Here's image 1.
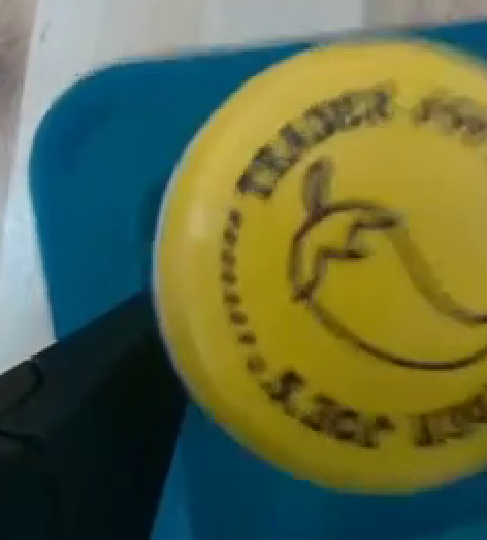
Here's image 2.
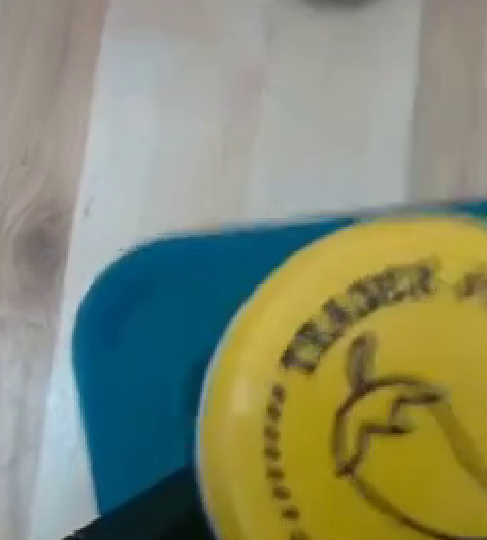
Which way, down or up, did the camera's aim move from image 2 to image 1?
down
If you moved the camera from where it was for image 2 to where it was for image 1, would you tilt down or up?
down
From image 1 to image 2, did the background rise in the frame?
no
